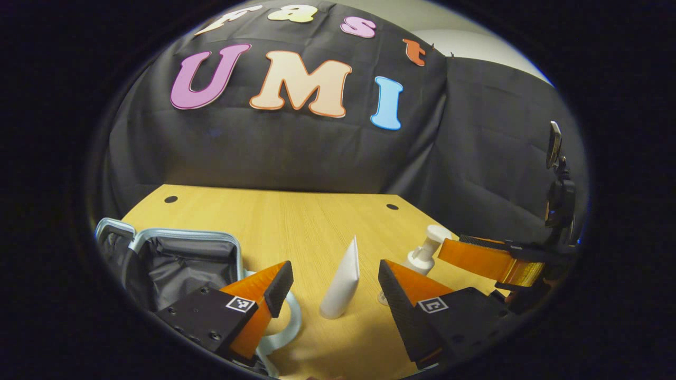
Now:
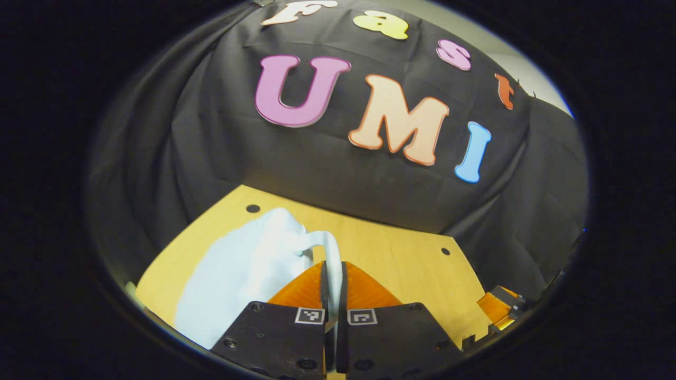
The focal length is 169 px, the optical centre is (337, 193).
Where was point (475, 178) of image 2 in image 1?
[396, 125]
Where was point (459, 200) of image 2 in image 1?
[385, 150]
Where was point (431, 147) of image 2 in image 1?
[338, 101]
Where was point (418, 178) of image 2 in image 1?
[332, 132]
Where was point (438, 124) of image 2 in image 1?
[341, 80]
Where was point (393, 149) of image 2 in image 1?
[296, 106]
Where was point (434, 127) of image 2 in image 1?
[338, 84]
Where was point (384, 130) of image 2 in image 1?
[285, 91]
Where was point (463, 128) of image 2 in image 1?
[370, 83]
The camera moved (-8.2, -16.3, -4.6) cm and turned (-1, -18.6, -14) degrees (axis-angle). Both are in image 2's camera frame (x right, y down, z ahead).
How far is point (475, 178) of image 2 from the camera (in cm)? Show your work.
In image 1: (396, 125)
Lens distortion: too large to triangulate
Depth by eye ≈ 55.6 cm
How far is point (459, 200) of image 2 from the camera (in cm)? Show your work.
In image 1: (385, 150)
Lens distortion: too large to triangulate
Depth by eye ≈ 60.6 cm
